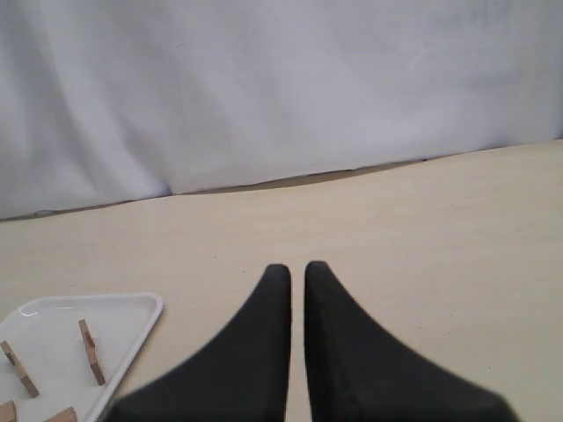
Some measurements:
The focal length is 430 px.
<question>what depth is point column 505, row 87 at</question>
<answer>Around 65.5 cm.</answer>
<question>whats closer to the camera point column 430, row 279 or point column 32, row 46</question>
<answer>Point column 430, row 279.</answer>
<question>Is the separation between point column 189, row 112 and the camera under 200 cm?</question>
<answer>Yes.</answer>
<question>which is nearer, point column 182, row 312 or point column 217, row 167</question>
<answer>Point column 182, row 312.</answer>
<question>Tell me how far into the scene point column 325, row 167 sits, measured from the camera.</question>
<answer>Around 69.8 cm.</answer>
